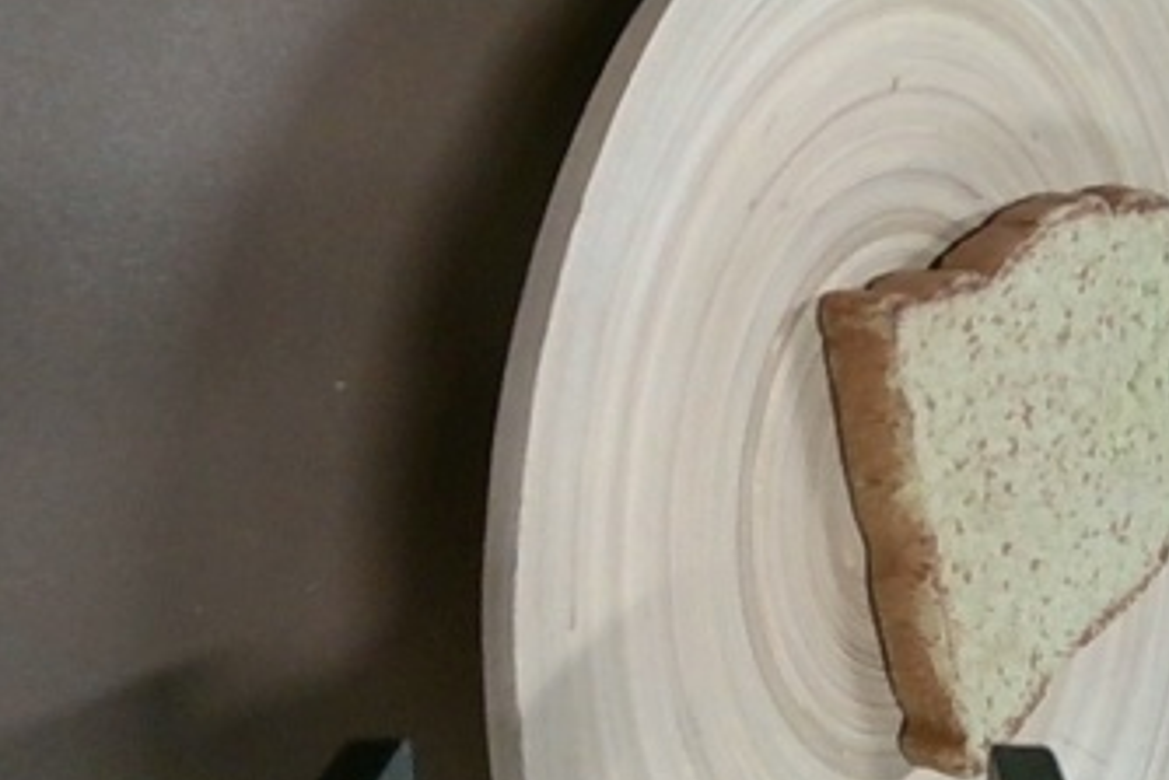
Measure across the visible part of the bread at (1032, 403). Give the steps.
Real size ≈ 11.3 cm
Edges: (994, 210), (1082, 646)
Size in the image = √((1082 − 994)² + (646 − 210)²) = 445 px
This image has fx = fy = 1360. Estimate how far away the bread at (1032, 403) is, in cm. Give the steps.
Distance = focal length × real size ÷ size in the image = 1360 × 11.3 ÷ 445 = 34.5 cm
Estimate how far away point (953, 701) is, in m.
0.306
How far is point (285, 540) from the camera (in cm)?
20.4
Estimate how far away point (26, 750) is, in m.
0.173
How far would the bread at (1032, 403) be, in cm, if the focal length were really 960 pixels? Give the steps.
Distance = focal length × real size ÷ size in the image = 960 × 11.3 ÷ 445 = 24.4 cm
